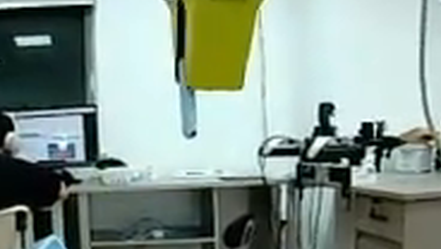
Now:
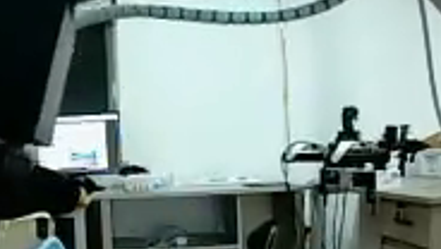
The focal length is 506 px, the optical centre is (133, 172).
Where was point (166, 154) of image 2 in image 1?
[143, 147]
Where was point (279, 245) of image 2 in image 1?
[255, 239]
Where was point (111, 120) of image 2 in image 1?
[88, 113]
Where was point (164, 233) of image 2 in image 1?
[141, 226]
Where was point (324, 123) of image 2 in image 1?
[301, 118]
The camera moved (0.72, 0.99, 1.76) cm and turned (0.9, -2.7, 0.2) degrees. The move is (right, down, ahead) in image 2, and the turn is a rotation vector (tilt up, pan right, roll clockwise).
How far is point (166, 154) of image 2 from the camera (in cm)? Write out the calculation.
In image 1: (143, 147)
Lens distortion: small
With the camera's turn undone = (143, 147) rotated by (-0.9, 2.7, -0.2) degrees = (167, 155)
Shift in x = 167 - 166 = 1 px, too small to triangulate
Estimated depth ≈ 289.6 cm
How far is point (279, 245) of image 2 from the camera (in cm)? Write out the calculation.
In image 1: (255, 239)
Lens distortion: too large to triangulate
Estimated depth ≈ 261.0 cm
